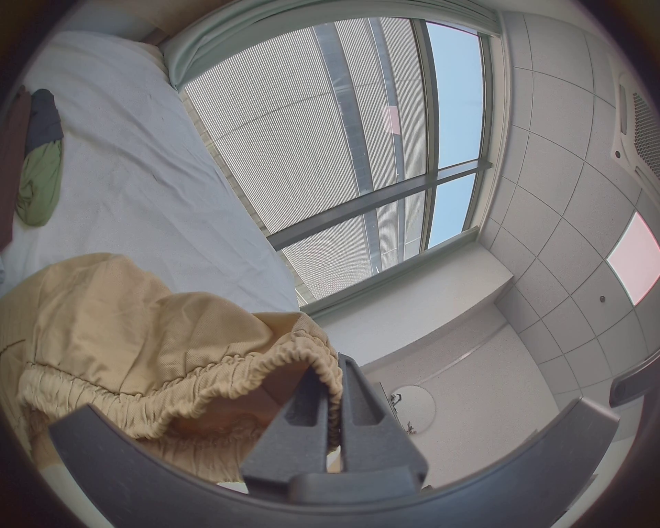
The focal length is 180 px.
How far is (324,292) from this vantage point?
213.7 cm

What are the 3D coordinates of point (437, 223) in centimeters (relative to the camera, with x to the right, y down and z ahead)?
(136.3, -51.4, 202.2)

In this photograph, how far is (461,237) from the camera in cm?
214.2

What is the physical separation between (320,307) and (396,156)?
1.729 meters

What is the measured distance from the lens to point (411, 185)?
1476 millimetres

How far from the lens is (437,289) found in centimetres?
200.9

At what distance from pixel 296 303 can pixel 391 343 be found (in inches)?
45.87

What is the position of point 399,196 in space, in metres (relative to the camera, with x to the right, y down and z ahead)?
(0.619, -0.606, 1.459)

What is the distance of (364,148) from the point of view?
1217 mm

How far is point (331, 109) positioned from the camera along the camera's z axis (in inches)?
37.07

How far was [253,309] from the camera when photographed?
69.3 centimetres

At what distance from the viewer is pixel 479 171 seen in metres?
1.503

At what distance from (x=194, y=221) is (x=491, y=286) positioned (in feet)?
9.533

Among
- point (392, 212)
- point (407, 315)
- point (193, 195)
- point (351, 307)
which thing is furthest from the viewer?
point (351, 307)

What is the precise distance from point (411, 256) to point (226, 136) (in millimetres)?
2349

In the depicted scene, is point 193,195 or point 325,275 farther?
point 325,275

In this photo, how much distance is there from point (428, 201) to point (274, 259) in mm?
1643

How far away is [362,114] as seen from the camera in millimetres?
1017

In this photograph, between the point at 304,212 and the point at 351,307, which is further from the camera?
the point at 351,307

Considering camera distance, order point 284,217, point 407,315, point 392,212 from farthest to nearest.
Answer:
point 407,315, point 392,212, point 284,217

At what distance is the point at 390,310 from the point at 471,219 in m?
1.885

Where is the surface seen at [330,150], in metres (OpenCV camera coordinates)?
(0.006, -0.824, 1.153)

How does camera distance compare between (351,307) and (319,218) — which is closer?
(319,218)
